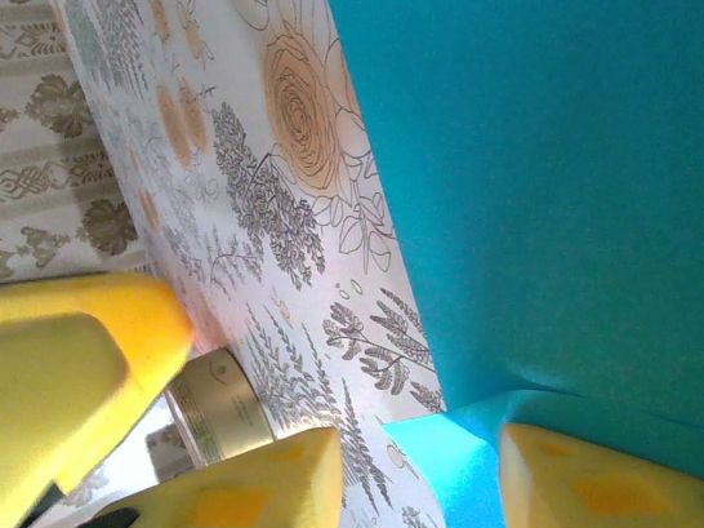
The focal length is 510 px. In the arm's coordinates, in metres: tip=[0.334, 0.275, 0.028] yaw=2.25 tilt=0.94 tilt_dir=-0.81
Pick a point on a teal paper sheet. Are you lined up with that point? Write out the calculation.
Teal paper sheet: pixel (595, 119)
Where the gripper would land, going straight down: (447, 434)
Offset right in the image ≈ 0.015 m
Offset up in the image ≈ 0.061 m
Image right, in the arm's axes = (cos(yaw), sin(yaw)) = (cos(2.25), sin(2.25)) = (-0.628, 0.778)
Image up, in the arm's axes = (-sin(yaw), cos(yaw)) = (-0.778, -0.628)
Move = offset right * image right + offset up * image up = 0.015 * (-0.628, 0.778) + 0.061 * (-0.778, -0.628) = (-0.057, -0.027) m
New position = tip + move = (0.334, 0.275) + (-0.057, -0.027) = (0.277, 0.248) m
Length of the move = sqrt((-0.057)^2 + (-0.027)^2) = 0.063 m
Lined up (within 0.02 m)? 0.063 >= 0.02, so no
